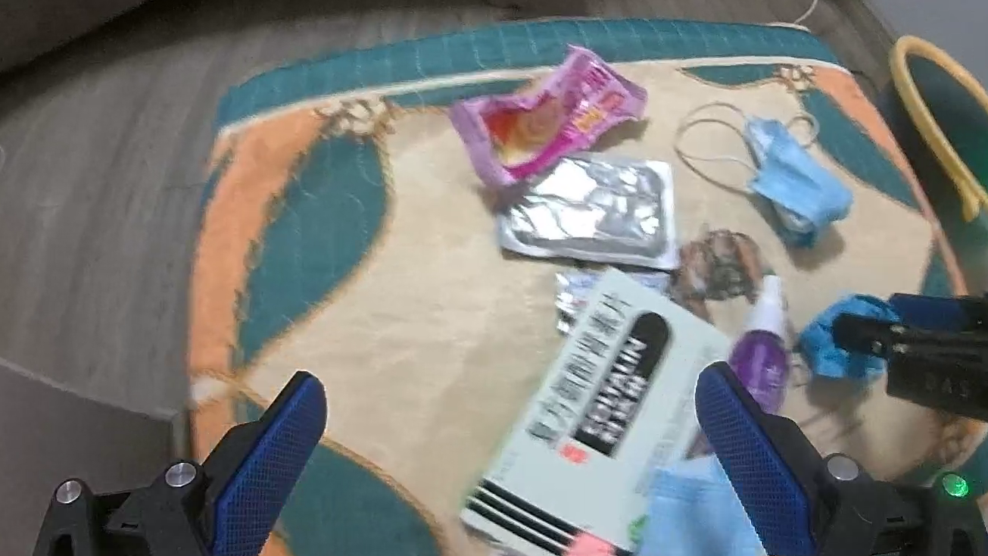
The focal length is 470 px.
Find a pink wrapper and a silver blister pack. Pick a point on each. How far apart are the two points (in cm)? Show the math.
Pink wrapper: pixel (551, 115), depth ≈ 25.6 cm
Silver blister pack: pixel (589, 213), depth ≈ 24.2 cm
Difference across the image ≈ 5.9 cm
Depth difference = 25.6 - 24.2 = 1.4 cm
Distance = √(difference across the image² + depth difference²) = √(5.9² + 1.4²) = 6.1 cm
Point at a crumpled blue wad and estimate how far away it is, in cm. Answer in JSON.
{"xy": [835, 342], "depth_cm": 19.6}
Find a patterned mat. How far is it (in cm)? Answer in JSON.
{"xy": [331, 229], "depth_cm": 23.9}
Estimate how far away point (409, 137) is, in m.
0.265
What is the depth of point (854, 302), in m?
0.198
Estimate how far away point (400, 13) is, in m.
0.678
